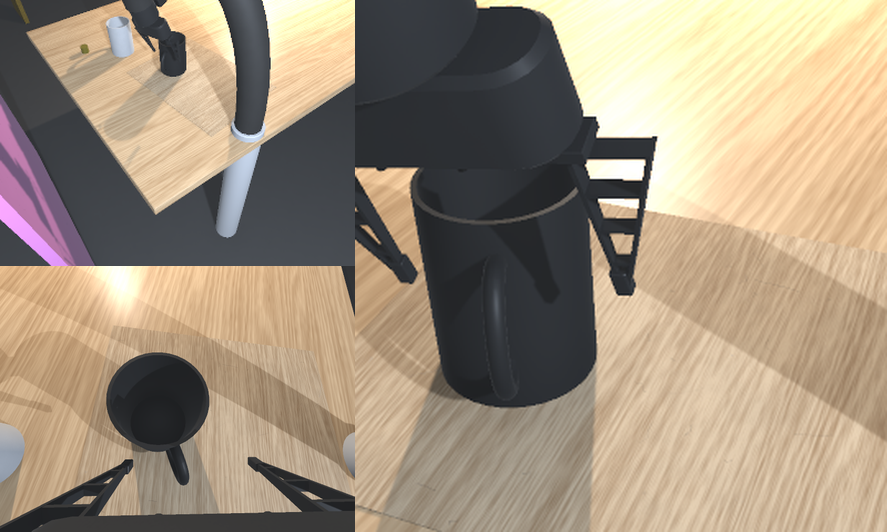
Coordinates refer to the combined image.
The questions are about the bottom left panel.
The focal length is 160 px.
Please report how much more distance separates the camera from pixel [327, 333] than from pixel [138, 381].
roughly 16.1 centimeters
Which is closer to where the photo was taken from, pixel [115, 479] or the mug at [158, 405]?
pixel [115, 479]
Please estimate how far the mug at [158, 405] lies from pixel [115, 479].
roughly 14.4 centimeters
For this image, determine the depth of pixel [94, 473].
roughly 20.9 centimeters
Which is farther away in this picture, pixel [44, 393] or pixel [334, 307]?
pixel [334, 307]
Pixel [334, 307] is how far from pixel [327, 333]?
roughly 9.1 centimeters
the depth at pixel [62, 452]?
roughly 21.3 centimeters
